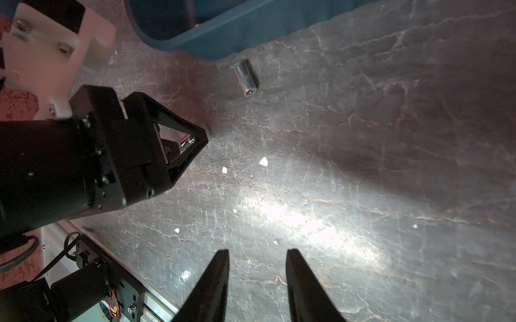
My hand camera: how far up or down to the box at (209, 39) from my aim? Report lengths in centimetres. Tell me briefly.
You need 10cm up.
What forward distance along the gripper's pointing direction separates the fingertips from the box at (209, 39)? Report lengths in centimetres. Tell me briefly.
9cm along the approach axis.
How far is the box at (209, 39) displaced sideways from the gripper fingers? Report lengths in centimetres. Tell me briefly.
Just about 3cm left.
